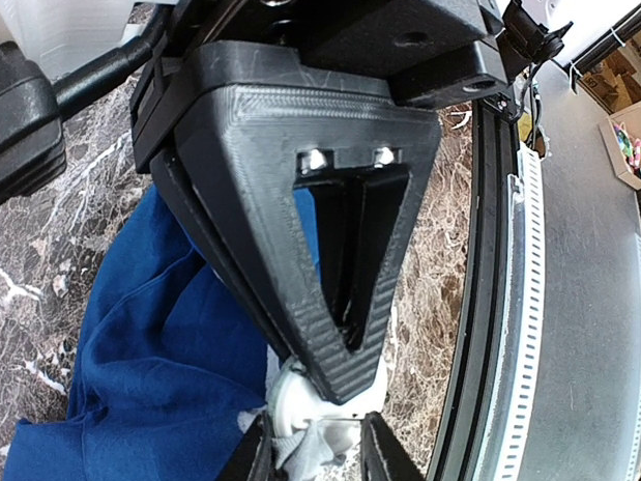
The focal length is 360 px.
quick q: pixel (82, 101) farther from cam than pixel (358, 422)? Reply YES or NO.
NO
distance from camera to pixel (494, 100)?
42.3cm or so.
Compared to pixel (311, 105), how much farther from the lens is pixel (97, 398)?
My estimate is 10.5cm.
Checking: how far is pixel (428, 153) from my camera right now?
Estimated at 8.9cm.
